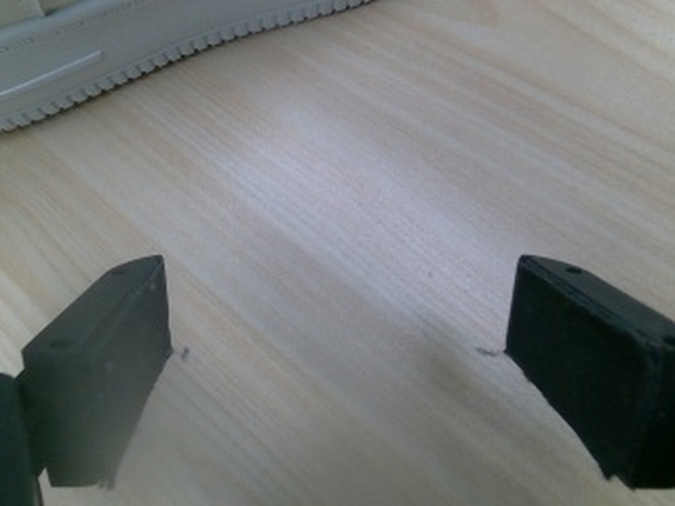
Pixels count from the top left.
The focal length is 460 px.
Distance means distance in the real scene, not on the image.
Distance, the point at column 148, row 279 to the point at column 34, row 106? about 4.3 in
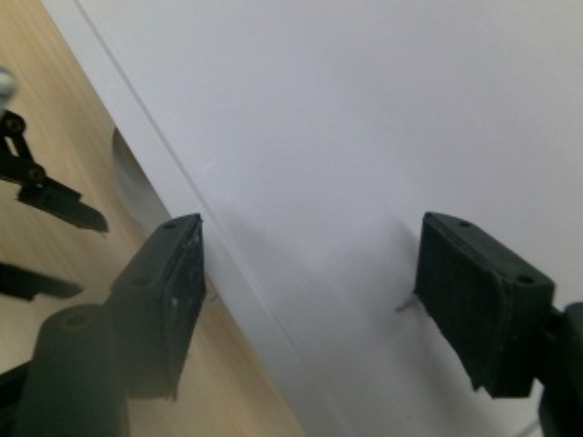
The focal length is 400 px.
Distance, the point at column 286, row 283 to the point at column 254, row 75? about 2.4 in
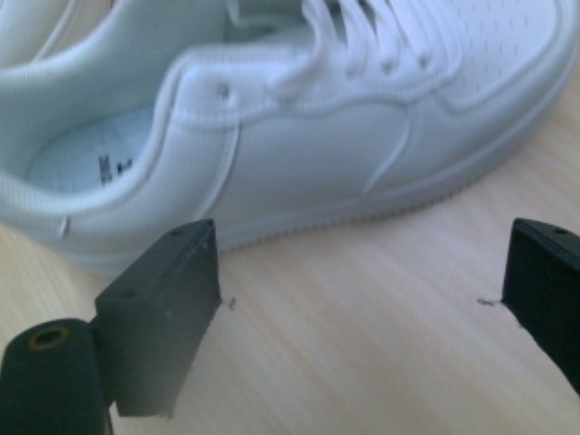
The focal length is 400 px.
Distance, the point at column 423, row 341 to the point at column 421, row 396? about 1.0 in
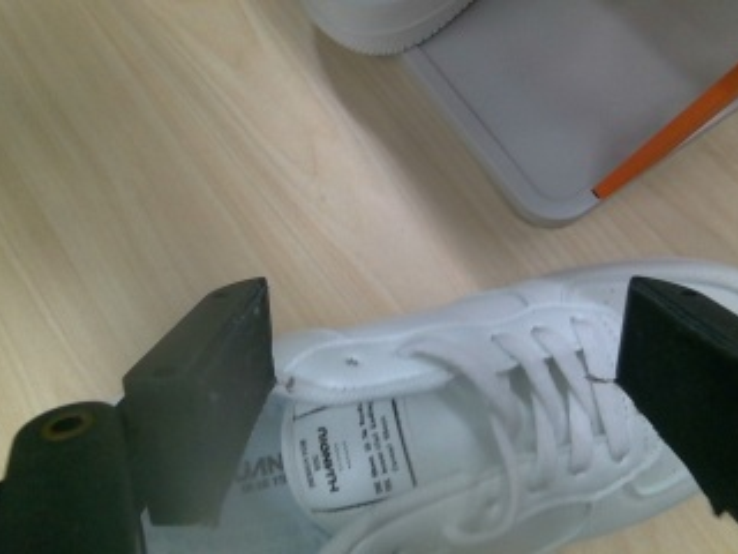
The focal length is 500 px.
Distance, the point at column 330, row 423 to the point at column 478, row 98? about 7.0 in
